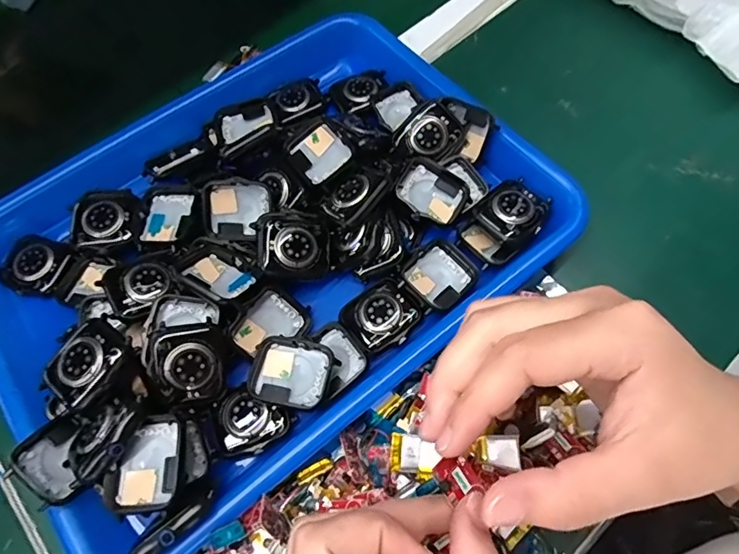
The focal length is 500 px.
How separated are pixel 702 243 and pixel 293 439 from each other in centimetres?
28.5

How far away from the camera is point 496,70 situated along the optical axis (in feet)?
1.299

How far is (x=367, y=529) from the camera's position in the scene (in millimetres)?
146

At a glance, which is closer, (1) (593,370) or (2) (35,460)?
(1) (593,370)

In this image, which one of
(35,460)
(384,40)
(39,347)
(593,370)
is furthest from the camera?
(384,40)

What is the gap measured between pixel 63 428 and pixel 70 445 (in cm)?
1.1

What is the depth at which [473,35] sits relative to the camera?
15.95 inches

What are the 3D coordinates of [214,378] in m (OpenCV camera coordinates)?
(-0.081, 0.053, 0.258)

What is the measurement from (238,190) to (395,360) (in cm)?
14.2

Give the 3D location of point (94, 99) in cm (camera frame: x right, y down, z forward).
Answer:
(-55.7, -35.9, 100.3)

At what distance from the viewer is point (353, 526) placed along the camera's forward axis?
145 millimetres

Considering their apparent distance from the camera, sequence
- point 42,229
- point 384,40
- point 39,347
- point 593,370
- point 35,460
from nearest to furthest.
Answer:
point 593,370, point 35,460, point 39,347, point 42,229, point 384,40

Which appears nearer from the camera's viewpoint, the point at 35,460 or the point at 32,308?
the point at 35,460

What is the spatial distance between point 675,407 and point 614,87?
0.984 feet

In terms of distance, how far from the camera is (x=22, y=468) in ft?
0.756

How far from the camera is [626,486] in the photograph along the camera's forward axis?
0.508ft

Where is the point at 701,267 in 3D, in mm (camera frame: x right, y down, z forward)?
(211, -6, 316)

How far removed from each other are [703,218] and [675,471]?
9.11 inches

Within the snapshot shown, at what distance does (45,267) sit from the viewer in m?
0.303

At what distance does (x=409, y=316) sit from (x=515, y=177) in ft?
0.381

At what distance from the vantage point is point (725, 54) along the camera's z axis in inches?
14.24

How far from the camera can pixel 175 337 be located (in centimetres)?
25.3

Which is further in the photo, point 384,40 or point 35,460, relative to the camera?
point 384,40
